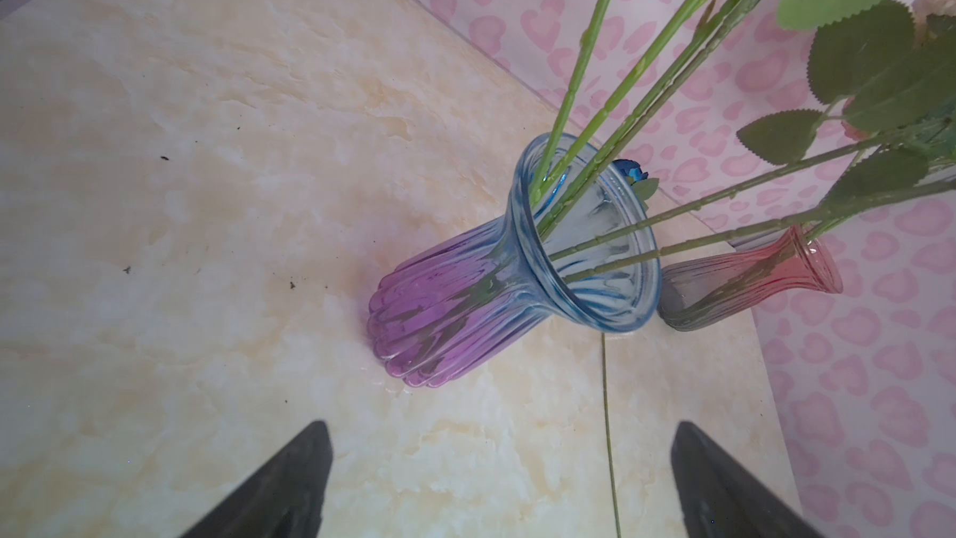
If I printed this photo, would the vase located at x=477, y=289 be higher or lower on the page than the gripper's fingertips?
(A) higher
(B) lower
A

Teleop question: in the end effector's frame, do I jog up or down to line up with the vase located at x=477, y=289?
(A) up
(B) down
B

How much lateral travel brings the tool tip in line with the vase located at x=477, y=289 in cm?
1.0 cm to the left

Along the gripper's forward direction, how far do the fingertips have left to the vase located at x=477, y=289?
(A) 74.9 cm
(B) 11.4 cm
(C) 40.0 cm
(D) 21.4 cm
B

